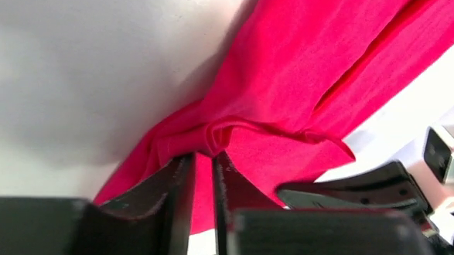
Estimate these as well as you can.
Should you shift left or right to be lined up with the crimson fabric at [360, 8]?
Right.
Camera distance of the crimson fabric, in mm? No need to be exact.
137 mm.
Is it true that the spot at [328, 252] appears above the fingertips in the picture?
No.
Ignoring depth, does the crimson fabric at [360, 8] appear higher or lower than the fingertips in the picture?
Higher.
